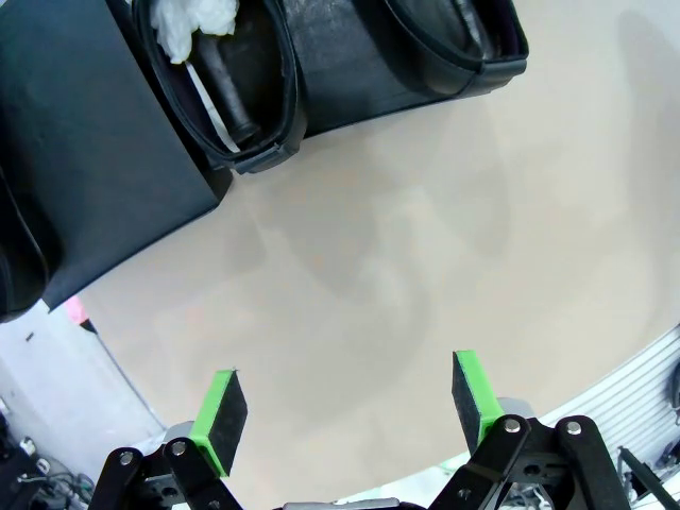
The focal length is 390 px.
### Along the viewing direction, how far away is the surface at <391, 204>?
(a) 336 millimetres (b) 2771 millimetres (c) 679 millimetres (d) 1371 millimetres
(a)

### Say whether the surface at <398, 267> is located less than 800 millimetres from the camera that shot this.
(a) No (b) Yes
(b)

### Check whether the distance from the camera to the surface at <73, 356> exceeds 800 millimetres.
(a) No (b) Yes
(b)

